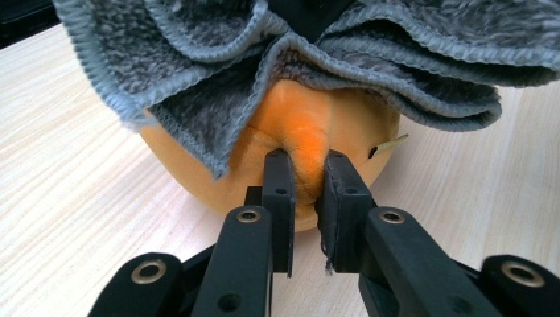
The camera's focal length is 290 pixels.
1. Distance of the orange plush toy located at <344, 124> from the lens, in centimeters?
9.6 cm.
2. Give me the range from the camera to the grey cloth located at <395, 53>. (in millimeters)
88 mm.
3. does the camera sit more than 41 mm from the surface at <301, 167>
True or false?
True.
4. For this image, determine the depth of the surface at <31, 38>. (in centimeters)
34.6 cm.
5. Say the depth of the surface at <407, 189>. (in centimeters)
18.3 cm.
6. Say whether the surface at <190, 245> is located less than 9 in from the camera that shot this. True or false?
True.
